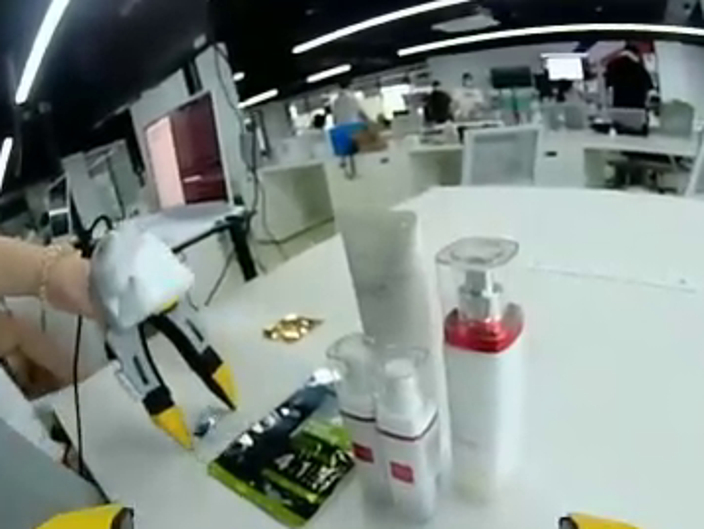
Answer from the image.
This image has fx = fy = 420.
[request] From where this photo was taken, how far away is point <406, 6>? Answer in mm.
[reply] 4321
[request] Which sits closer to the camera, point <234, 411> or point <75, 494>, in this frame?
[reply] point <75, 494>
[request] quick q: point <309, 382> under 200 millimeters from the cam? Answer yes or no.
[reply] no
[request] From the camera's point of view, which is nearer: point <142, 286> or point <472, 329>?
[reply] point <472, 329>
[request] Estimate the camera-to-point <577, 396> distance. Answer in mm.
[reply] 307
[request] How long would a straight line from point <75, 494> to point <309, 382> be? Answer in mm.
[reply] 261
